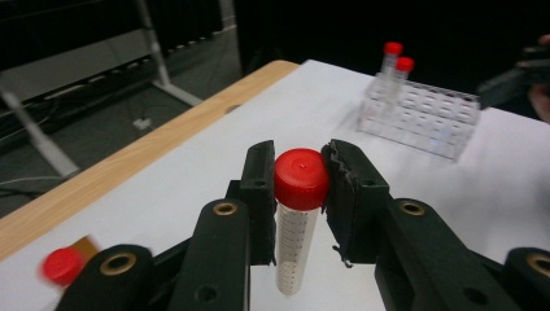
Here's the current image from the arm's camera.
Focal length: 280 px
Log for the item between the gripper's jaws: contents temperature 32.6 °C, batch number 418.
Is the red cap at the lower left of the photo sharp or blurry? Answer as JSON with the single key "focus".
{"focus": "blurry"}
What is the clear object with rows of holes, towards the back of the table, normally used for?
Holding tubes upright
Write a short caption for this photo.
Gripper holding a red-capped tube
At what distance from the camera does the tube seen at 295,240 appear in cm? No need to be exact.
11 centimetres
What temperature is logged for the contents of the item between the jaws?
32.6 °C
